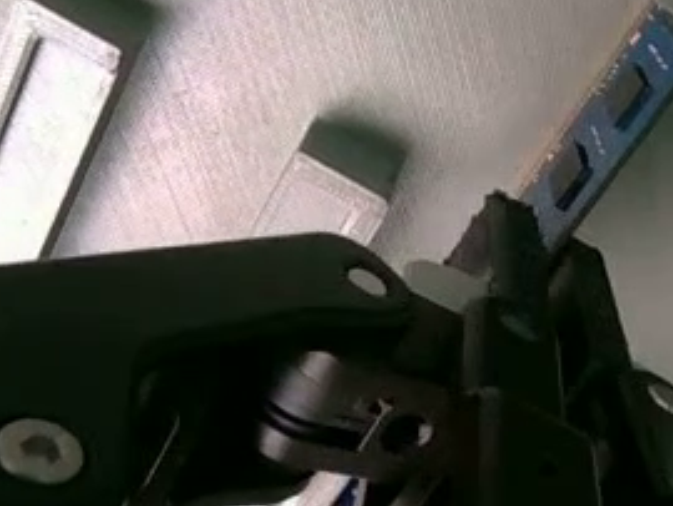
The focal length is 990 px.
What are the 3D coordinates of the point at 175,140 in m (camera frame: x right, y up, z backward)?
(-0.027, 0.019, -0.177)

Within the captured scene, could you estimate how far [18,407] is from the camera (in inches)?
3.12

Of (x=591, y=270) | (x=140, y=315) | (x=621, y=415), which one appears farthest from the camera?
(x=591, y=270)

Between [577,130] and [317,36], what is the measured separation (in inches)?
1.76

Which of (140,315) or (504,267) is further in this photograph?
(504,267)

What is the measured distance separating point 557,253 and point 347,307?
54 millimetres

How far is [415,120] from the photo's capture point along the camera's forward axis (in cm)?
16.9

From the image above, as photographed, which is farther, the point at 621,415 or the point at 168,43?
the point at 168,43

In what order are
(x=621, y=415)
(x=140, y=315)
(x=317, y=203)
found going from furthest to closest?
(x=317, y=203) → (x=621, y=415) → (x=140, y=315)

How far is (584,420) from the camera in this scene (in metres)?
0.12

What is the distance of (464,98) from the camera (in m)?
0.17

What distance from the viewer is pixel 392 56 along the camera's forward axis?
16.5 centimetres

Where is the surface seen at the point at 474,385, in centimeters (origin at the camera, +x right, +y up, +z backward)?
(1.5, -1.4, -10.4)

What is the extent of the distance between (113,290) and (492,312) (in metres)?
0.04

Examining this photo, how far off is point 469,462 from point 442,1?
9.0 centimetres

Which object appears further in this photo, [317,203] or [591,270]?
[317,203]

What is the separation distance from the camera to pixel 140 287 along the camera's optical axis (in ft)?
0.33

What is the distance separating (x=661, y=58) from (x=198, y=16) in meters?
0.07

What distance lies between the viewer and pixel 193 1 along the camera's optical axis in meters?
0.17

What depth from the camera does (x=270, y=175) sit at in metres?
0.18

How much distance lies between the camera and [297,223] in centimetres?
17.0

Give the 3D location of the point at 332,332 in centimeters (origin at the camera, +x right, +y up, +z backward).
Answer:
(0.0, -0.9, -10.6)

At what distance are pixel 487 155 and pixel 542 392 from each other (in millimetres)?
70
